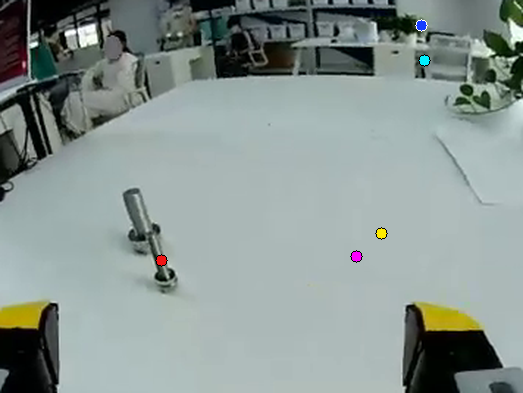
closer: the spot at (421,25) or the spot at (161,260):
The spot at (161,260).
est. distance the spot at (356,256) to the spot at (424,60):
3029 mm.
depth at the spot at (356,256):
288 mm.
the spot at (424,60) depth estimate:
2530 mm.
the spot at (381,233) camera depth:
313 mm.
